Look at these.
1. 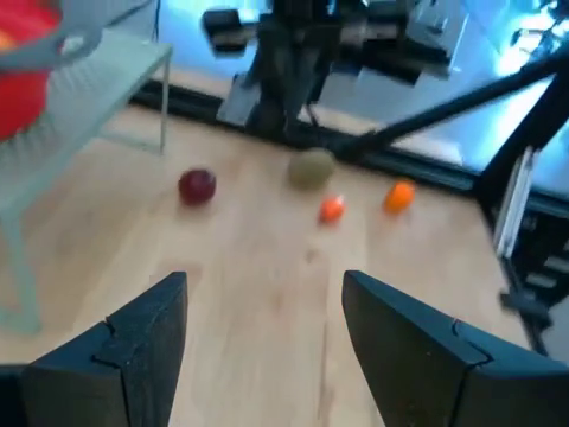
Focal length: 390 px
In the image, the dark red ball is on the left.
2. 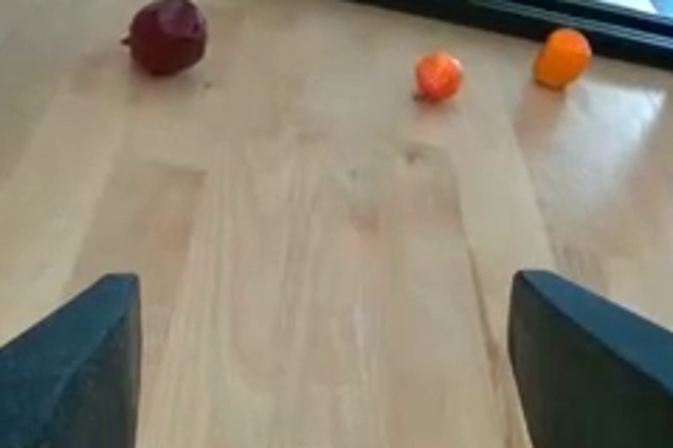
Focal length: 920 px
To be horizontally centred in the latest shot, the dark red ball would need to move right.
